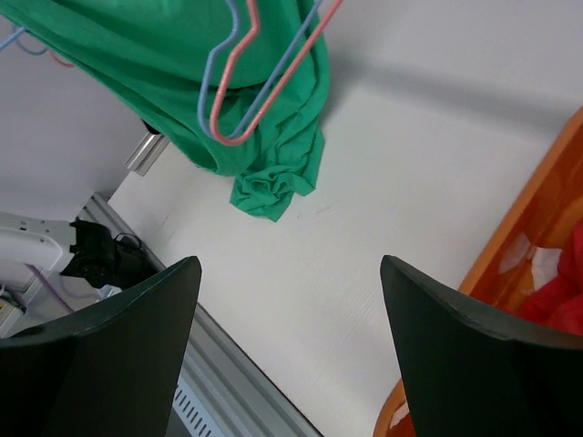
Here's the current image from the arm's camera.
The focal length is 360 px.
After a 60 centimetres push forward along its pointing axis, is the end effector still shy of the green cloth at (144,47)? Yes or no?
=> no
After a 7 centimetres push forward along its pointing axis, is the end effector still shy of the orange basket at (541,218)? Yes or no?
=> yes
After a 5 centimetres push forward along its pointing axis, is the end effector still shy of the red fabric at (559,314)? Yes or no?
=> no
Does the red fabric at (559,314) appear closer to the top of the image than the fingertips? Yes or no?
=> no
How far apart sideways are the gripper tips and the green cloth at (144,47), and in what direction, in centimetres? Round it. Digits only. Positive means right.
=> -16
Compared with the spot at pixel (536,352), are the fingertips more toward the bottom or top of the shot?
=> top
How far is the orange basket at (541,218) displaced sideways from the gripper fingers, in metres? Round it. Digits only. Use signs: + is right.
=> 0.21
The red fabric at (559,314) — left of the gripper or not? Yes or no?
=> no
